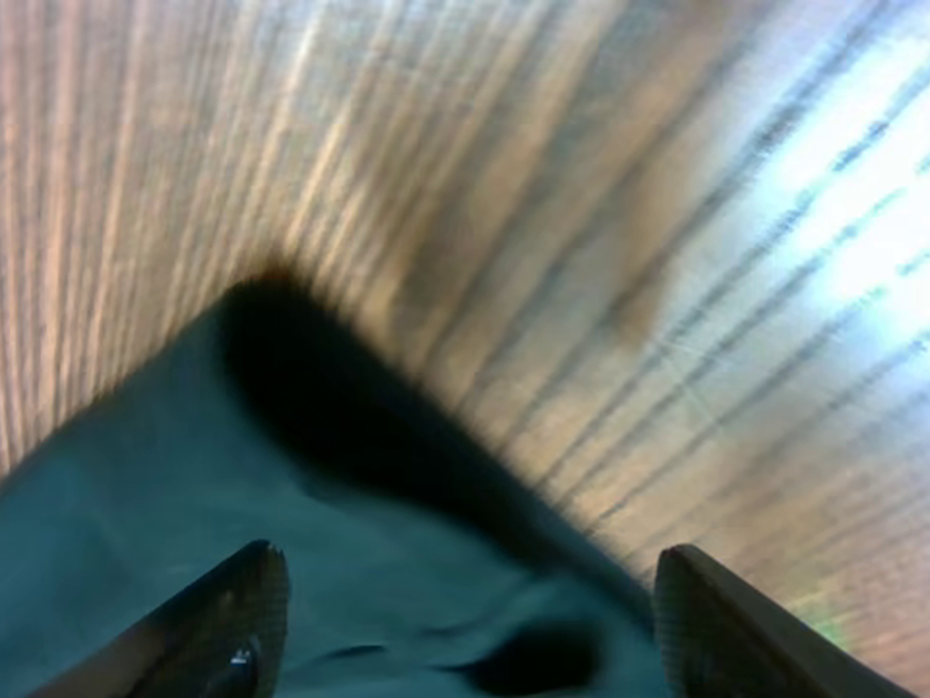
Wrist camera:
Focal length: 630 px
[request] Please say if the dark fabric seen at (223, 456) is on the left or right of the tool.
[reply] Horizontally, the dark fabric seen at (223, 456) is offset from the gripper to the left.
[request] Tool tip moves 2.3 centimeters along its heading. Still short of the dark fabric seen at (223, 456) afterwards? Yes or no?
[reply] Yes.
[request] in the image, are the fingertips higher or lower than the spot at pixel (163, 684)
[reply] The fingertips are higher in the image.
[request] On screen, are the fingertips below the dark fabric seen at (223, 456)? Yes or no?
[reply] Yes.
